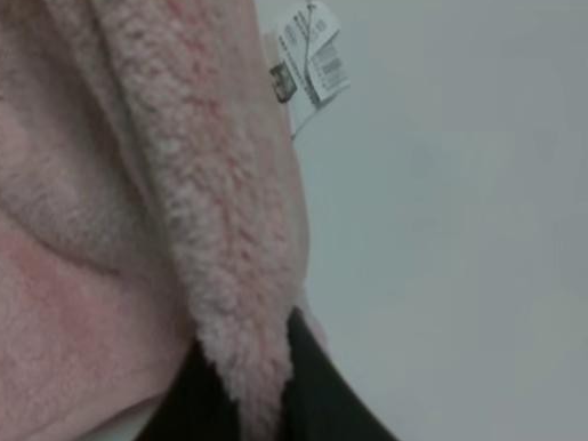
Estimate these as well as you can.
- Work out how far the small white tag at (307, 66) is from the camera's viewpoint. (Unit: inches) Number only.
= 7.7
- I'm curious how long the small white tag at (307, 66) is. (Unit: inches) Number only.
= 1.2
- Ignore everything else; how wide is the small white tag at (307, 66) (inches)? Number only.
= 0.8
